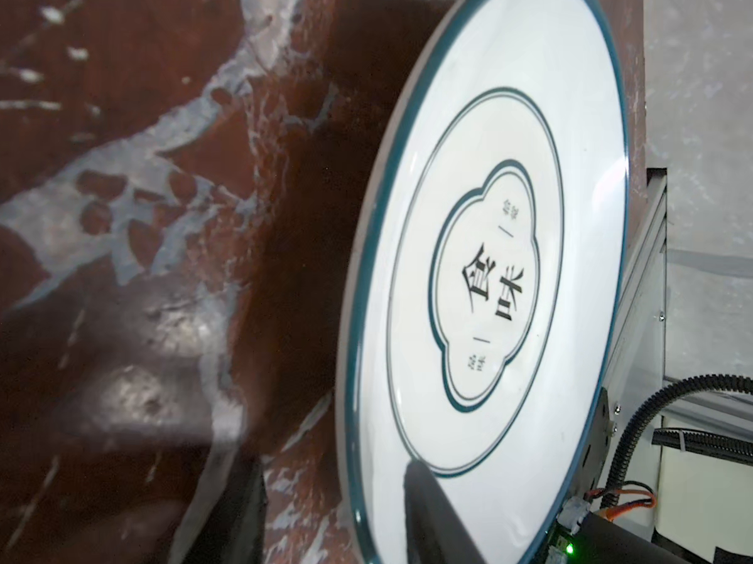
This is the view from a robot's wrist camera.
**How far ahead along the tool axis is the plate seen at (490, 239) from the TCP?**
3.0 inches or so.

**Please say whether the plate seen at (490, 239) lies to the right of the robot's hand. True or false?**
True.

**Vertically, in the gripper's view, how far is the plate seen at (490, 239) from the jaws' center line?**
The plate seen at (490, 239) is 0.8 inches up.

